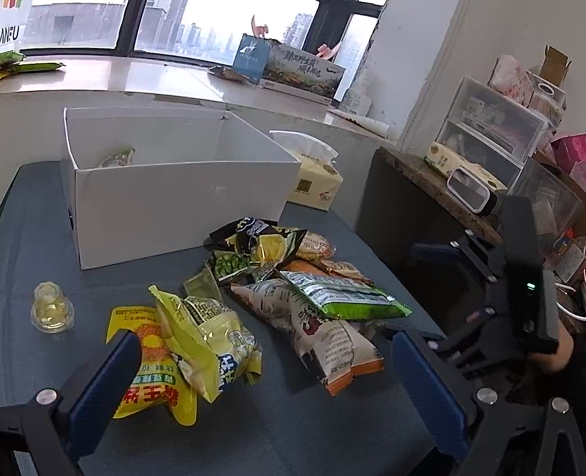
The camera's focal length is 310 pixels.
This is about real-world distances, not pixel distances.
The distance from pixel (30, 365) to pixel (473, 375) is 0.363 m.
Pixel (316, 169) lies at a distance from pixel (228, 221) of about 0.224 m.
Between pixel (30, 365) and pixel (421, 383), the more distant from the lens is pixel (30, 365).
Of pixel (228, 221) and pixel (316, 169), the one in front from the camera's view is pixel (228, 221).
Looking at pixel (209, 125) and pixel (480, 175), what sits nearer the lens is pixel (209, 125).
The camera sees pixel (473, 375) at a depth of 0.191 m.
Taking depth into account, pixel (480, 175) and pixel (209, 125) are 0.685 m apart.
